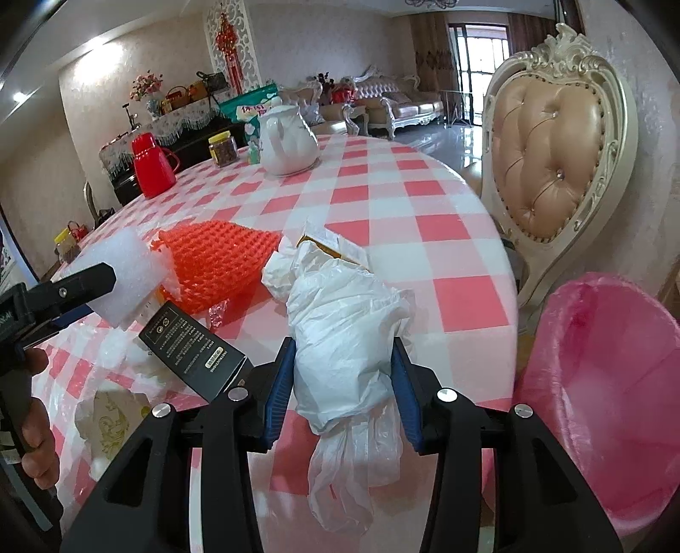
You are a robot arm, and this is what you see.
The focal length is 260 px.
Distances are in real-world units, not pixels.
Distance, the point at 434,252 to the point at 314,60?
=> About 4236 millimetres
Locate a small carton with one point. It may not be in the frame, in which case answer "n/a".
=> 336,247
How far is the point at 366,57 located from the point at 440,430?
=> About 5275 millimetres
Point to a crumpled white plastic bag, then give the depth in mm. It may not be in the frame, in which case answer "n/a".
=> 344,336, 102 millimetres
